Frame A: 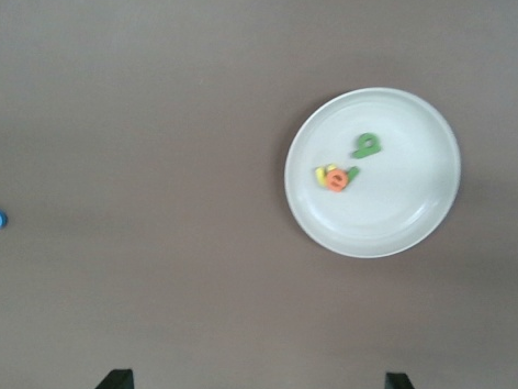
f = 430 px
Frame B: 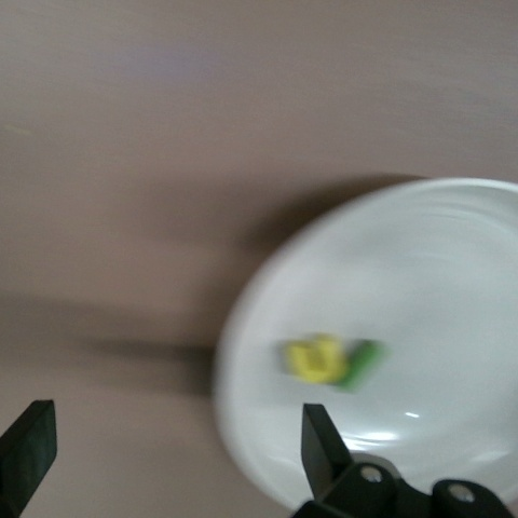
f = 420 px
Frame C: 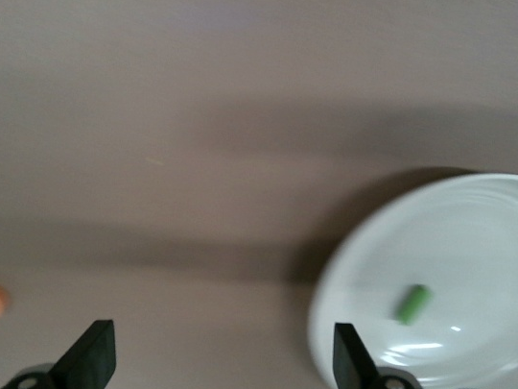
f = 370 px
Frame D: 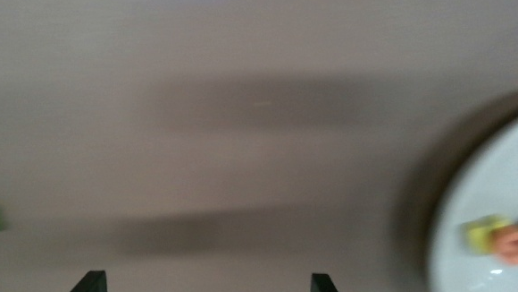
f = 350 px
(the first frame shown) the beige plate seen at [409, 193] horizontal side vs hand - right
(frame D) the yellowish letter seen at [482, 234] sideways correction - 0.18 metres to the right
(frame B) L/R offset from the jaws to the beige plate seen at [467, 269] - 0.14 metres to the right
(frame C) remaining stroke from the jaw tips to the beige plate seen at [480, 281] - 0.10 metres
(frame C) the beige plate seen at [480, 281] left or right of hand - right
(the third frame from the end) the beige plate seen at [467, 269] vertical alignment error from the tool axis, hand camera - 0.05 metres up
